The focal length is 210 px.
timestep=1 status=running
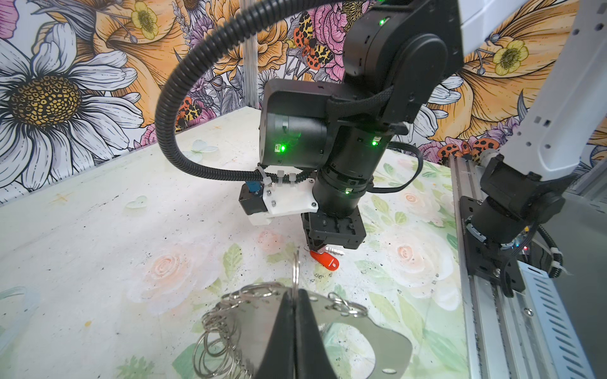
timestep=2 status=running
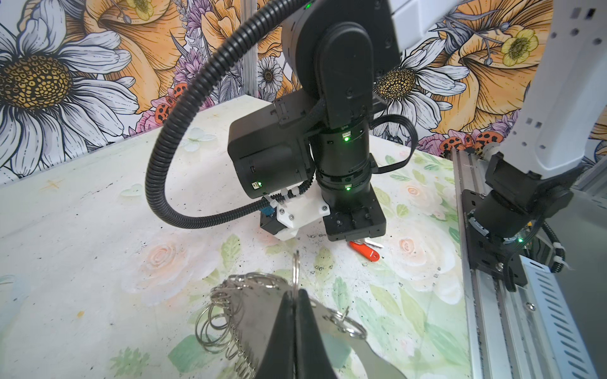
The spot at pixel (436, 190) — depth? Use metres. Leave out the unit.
0.464
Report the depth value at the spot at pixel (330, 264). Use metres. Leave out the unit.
0.308
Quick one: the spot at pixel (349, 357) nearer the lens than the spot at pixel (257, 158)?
No.
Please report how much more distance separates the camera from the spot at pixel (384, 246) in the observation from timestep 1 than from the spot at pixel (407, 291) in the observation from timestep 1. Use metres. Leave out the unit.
0.056
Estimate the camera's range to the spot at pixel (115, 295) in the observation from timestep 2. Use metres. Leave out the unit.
0.252
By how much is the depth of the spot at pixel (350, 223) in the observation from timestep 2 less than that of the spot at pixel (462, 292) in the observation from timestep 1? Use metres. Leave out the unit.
0.072
